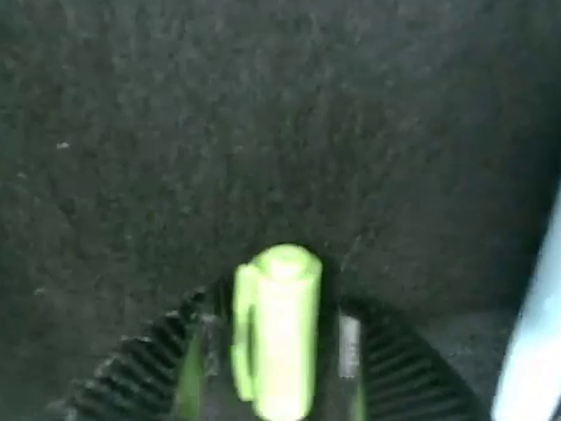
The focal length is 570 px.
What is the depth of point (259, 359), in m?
0.121
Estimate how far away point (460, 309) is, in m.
0.124
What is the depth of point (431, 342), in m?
0.130
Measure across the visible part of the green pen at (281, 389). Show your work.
Real size ≈ 1.7 cm
Opposite edges: (237, 387), (312, 392)
Size in pixels = √((312 − 237)² + (392 − 387)²) = 75 px
